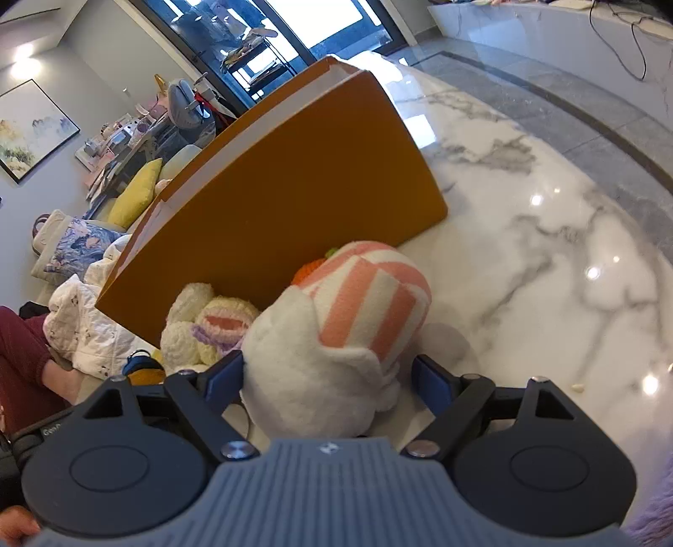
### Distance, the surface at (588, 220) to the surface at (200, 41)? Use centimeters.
322.7 cm

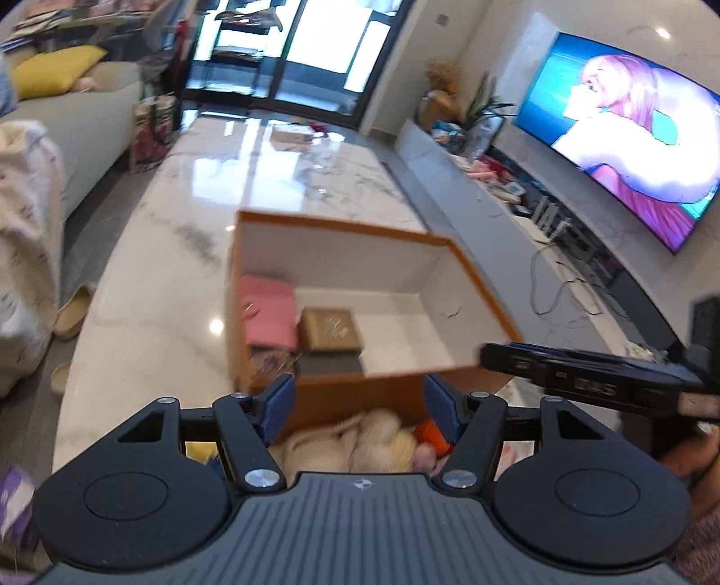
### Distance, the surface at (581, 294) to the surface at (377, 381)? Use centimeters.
121.7 cm

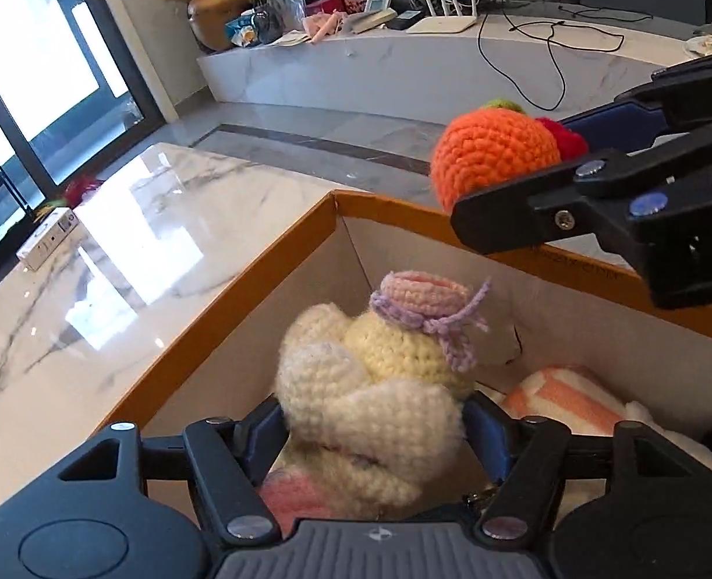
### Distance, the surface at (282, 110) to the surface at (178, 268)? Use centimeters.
159.2 cm

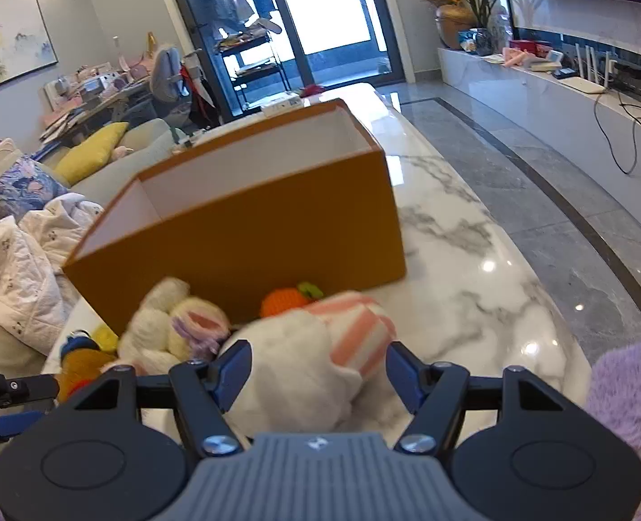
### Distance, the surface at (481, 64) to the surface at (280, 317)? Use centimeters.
201.3 cm

